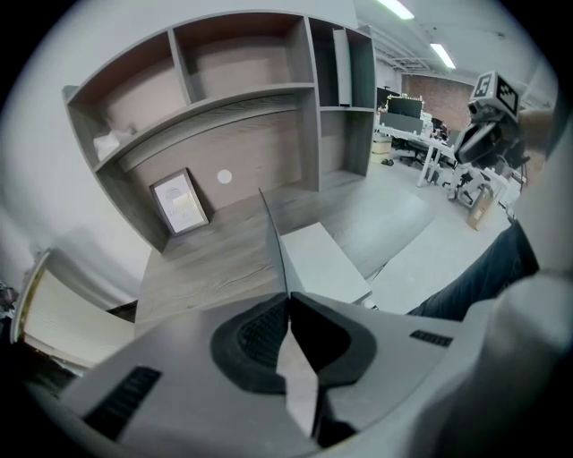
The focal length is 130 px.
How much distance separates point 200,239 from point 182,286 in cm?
16.3

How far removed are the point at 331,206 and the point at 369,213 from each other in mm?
119

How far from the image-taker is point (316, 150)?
391mm

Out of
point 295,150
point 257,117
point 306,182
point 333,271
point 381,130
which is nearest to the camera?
point 333,271

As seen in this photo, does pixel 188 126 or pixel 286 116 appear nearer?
pixel 188 126

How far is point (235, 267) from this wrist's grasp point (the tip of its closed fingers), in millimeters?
242

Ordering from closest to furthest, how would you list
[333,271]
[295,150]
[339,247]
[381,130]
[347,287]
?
[347,287], [333,271], [339,247], [295,150], [381,130]

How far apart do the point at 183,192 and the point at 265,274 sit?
1.250ft

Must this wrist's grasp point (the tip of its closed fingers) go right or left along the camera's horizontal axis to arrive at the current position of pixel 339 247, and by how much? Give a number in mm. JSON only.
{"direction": "right", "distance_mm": 116}

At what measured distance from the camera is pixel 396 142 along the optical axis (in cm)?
311.0

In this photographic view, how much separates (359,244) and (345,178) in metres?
0.356

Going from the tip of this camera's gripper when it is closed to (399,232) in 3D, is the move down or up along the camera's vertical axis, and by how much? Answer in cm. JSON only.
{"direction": "up", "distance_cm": 4.2}

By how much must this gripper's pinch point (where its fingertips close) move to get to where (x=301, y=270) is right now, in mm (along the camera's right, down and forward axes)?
(19, 36, 166)

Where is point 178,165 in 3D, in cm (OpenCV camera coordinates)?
(-35.8, -20.4, 34.5)

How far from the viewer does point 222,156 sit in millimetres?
394

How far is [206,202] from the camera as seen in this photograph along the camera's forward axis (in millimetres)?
465

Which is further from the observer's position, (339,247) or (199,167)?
(199,167)

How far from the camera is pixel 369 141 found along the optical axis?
1.428ft

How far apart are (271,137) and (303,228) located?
1.112ft

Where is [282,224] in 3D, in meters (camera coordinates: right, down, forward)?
(-0.017, -0.009, 0.389)

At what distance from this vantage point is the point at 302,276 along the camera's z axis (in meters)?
0.266

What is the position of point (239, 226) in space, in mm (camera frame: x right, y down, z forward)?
(-154, -5, 410)

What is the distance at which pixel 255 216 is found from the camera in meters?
0.436

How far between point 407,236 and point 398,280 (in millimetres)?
876

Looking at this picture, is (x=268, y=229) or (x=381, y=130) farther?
(x=381, y=130)

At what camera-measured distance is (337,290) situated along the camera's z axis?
0.771 feet

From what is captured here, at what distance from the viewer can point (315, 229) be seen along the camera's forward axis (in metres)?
0.352
